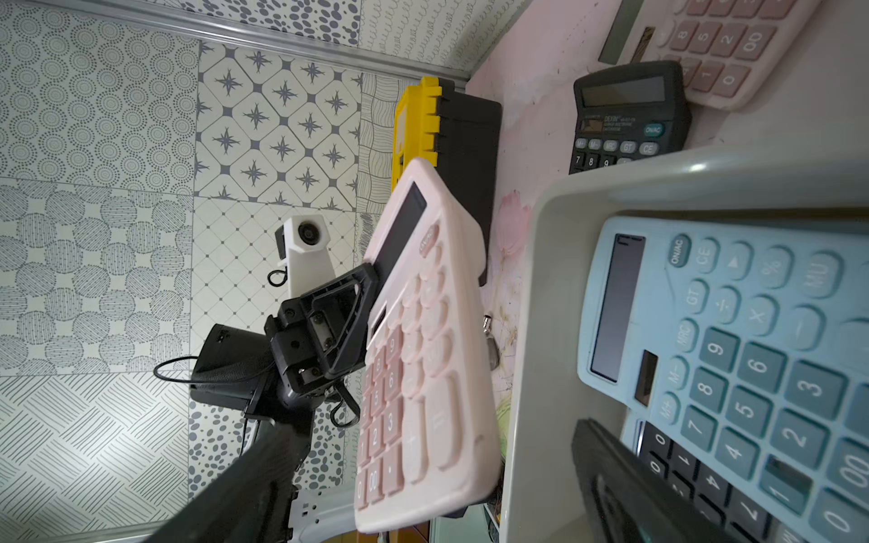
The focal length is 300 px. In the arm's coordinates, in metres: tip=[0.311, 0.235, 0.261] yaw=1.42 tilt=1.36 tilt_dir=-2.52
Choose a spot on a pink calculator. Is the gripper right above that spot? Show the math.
Pink calculator: pixel (430, 453)
Spot straight below the gripper: (434, 438)
Gap right in the picture ≈ -0.004 m
Gap up in the picture ≈ -0.004 m
Picture right, in the arm's axes = (cos(yaw), sin(yaw)) = (cos(1.42), sin(1.42)) = (0.150, 0.989)
Picture up, in the arm's axes = (-sin(yaw), cos(yaw)) = (-0.989, 0.150)
Move = gap right × picture right + gap up × picture up = -0.004 × (0.150, 0.989) + (-0.004) × (-0.989, 0.150) = (0.003, -0.005) m
New position = tip + move = (0.311, 0.235) + (0.003, -0.005) = (0.314, 0.230) m
Length of the move = √(0.003² + (-0.005)²) = 0.006 m
Lined up (within 0.02 m)? 0.006 < 0.02, so yes
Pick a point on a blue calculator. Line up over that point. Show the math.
Blue calculator: pixel (725, 325)
Spot straight below the gripper: (434, 438)
Gap right in the picture ≈ -0.005 m (measured in the arm's xy plane; from this camera angle, the point appears right of the landing spot)
Gap up in the picture ≈ 0.042 m
Picture right, in the arm's axes = (cos(yaw), sin(yaw)) = (cos(1.42), sin(1.42)) = (0.150, 0.989)
Picture up, in the arm's axes = (-sin(yaw), cos(yaw)) = (-0.989, 0.150)
Move = gap right × picture right + gap up × picture up = -0.005 × (0.150, 0.989) + 0.042 × (-0.989, 0.150) = (-0.042, 0.001) m
New position = tip + move = (0.311, 0.235) + (-0.042, 0.001) = (0.269, 0.236) m
Length of the move = √((-0.042)² + 0.001²) = 0.042 m
Lined up before moving (within 0.02 m)? 0.042 ≥ 0.02, so no
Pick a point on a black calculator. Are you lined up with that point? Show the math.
Black calculator: pixel (632, 104)
Spot straight below the gripper: (434, 438)
Gap right in the picture ≈ -0.057 m (measured in the arm's xy plane; from this camera angle, the point appears right of the landing spot)
Gap up in the picture ≈ 0.236 m
Picture right, in the arm's axes = (cos(yaw), sin(yaw)) = (cos(1.42), sin(1.42)) = (0.150, 0.989)
Picture up, in the arm's axes = (-sin(yaw), cos(yaw)) = (-0.989, 0.150)
Move = gap right × picture right + gap up × picture up = -0.057 × (0.150, 0.989) + 0.236 × (-0.989, 0.150) = (-0.242, -0.021) m
New position = tip + move = (0.311, 0.235) + (-0.242, -0.021) = (0.069, 0.214) m
Length of the move = √((-0.242)² + (-0.021)²) = 0.243 m
Lined up (within 0.02 m)? 0.243 ≥ 0.02, so no
